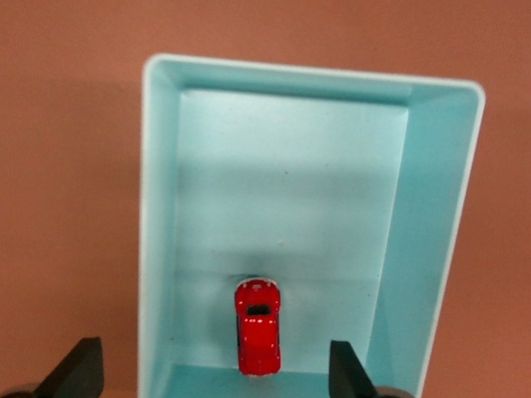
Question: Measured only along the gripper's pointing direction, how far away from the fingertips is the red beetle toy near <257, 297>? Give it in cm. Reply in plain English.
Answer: The gripper's remaining advance to be level with the red beetle toy near <257, 297> is 21.2 cm.

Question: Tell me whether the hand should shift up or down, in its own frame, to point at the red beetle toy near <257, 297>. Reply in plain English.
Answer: In the gripper's frame, pointing straight at the red beetle toy near <257, 297> requires the gripper to move down.

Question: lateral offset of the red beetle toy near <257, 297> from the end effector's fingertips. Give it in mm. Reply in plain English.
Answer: In the left-right direction, the red beetle toy near <257, 297> is displaced from the claw by 25 mm right.

